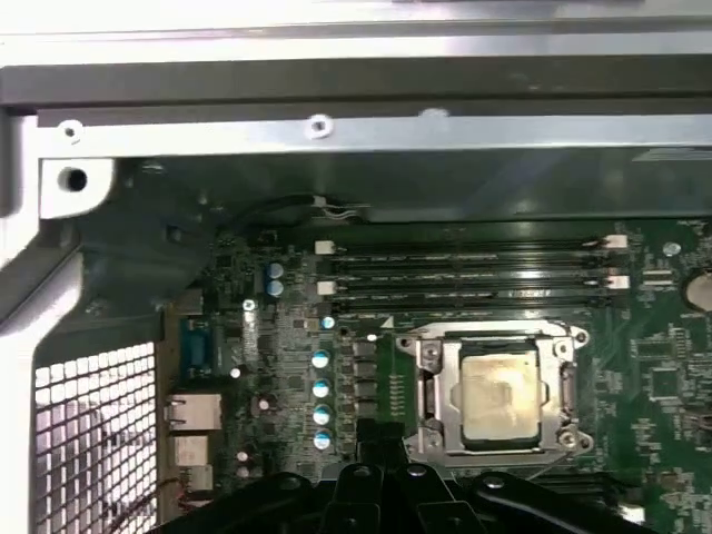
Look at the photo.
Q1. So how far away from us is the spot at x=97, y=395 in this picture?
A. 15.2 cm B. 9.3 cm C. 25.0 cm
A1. A

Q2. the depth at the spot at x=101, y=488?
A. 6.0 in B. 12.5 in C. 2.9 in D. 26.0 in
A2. A

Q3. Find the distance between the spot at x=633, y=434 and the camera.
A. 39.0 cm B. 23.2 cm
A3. B

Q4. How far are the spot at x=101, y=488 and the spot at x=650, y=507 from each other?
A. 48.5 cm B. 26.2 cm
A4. B

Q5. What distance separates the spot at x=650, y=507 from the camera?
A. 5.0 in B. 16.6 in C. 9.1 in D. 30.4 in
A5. C

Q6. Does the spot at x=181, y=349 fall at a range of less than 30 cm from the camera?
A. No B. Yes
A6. B

